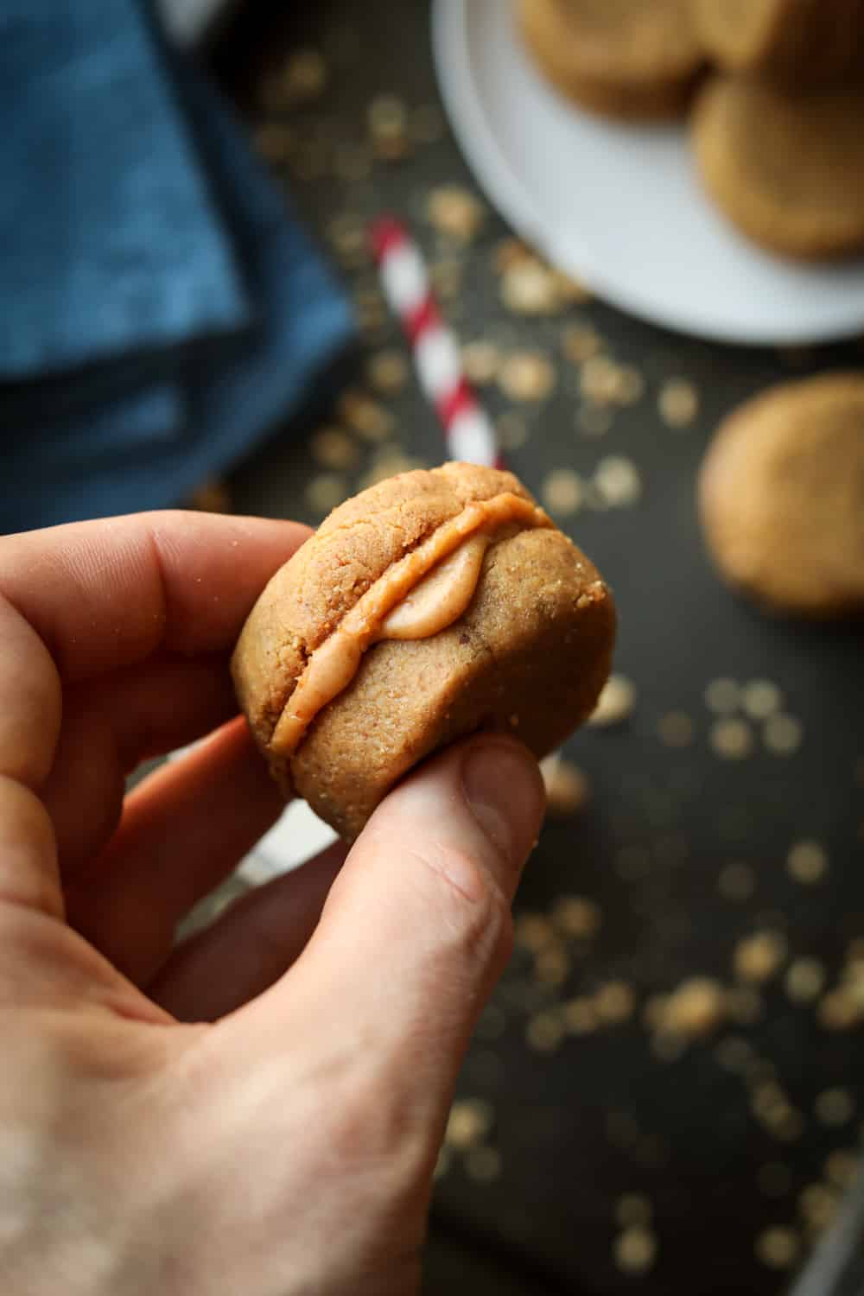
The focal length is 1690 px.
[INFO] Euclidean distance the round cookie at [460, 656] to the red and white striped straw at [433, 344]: 19 centimetres
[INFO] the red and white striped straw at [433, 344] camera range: 39 centimetres
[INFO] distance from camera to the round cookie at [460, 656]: 22 centimetres
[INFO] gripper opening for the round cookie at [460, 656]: 5 centimetres
